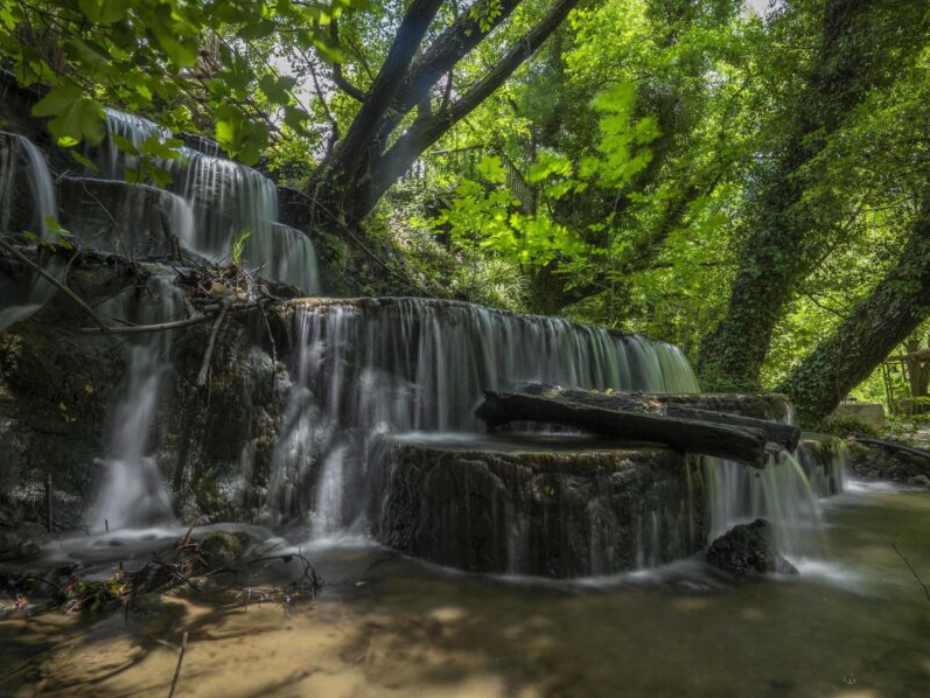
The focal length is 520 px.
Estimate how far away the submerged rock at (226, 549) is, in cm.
328.5
